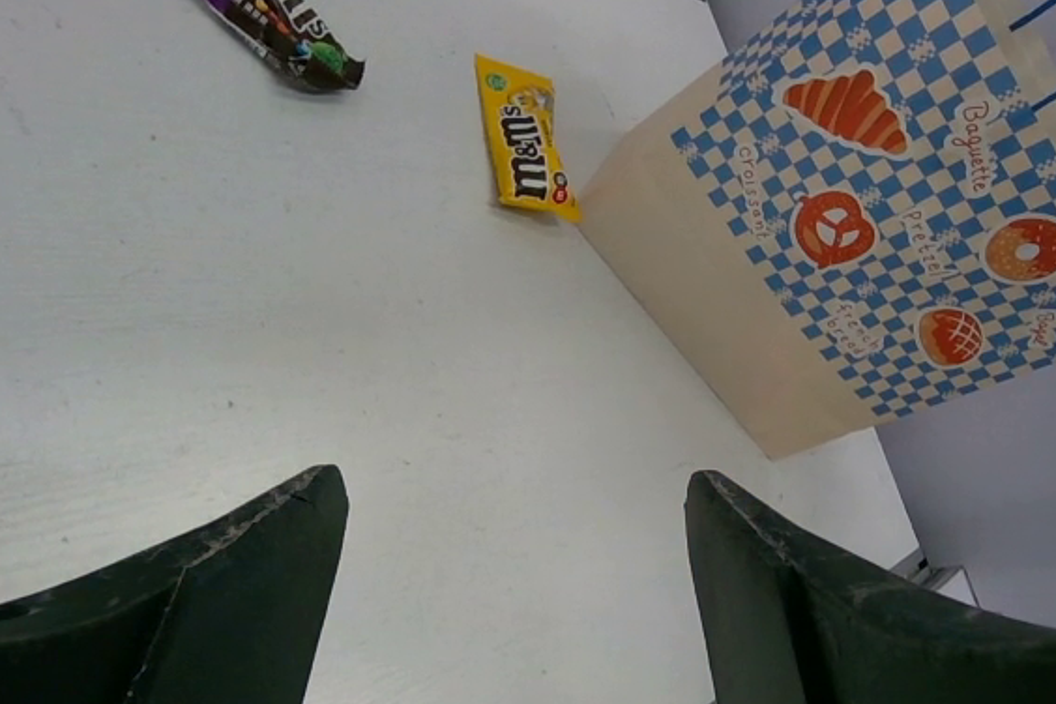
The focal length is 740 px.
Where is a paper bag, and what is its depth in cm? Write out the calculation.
Position in the image: (854, 225)
Edge pixels: (663, 329), (1044, 116)
Apparent size = sqrt((1044 - 663)**2 + (329 - 116)**2) = 436 px
Real size ~ 27.5 cm
Depth = focal length * real size / apparent size = 740 * 27.5 / 436 = 46.7 cm
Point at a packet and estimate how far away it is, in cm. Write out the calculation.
Position in the image: (517, 96)
Edge pixels: (489, 146), (552, 133)
Apparent size = sqrt((552 - 489)**2 + (146 - 133)**2) = 64 px
Real size ~ 4.7 cm
Depth = focal length * real size / apparent size = 740 * 4.7 / 64 = 54.3 cm
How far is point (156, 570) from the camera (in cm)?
9.1
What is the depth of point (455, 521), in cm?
40.3
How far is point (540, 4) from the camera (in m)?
0.623
